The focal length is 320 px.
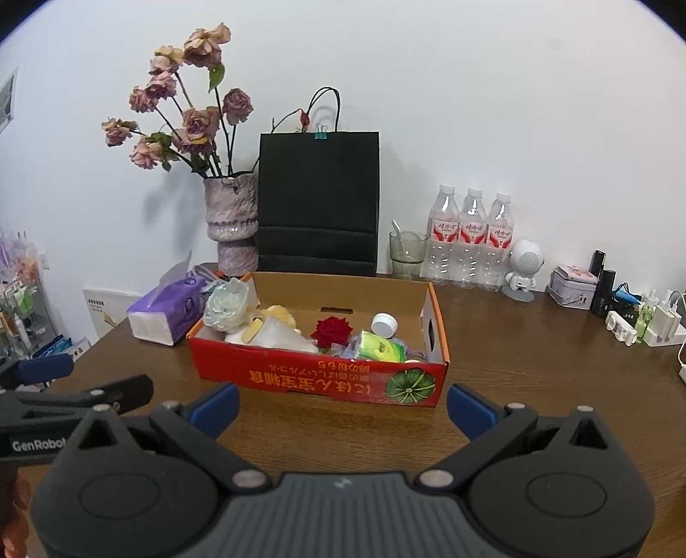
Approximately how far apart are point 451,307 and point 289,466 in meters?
0.450

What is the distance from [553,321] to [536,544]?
2.220 feet

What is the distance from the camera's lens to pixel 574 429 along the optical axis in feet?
0.215

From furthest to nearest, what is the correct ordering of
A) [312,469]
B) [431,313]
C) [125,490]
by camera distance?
[431,313]
[312,469]
[125,490]

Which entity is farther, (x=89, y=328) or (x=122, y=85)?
(x=89, y=328)

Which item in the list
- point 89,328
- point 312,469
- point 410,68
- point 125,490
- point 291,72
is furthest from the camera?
point 89,328

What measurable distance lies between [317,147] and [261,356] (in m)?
0.432

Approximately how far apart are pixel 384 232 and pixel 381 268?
8.7 cm

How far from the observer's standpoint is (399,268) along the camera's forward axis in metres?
0.696

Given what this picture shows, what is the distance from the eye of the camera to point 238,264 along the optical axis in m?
0.723

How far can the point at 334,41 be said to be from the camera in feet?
1.734

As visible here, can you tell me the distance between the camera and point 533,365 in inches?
17.57

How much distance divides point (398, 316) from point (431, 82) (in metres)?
0.513

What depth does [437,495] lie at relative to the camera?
0.051m

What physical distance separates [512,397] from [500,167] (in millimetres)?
502

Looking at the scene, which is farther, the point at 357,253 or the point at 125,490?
the point at 357,253

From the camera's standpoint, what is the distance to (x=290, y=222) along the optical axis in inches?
25.28

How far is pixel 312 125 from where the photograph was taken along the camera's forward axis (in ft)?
2.092

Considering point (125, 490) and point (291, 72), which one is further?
point (291, 72)

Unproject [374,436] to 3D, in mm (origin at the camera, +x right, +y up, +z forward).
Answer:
(33, -144, 339)

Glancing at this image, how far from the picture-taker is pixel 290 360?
1.196 ft

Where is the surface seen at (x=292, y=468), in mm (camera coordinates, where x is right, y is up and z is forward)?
(-54, -165, 298)

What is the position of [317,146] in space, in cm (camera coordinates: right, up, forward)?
(-5.5, 32.4, 57.4)
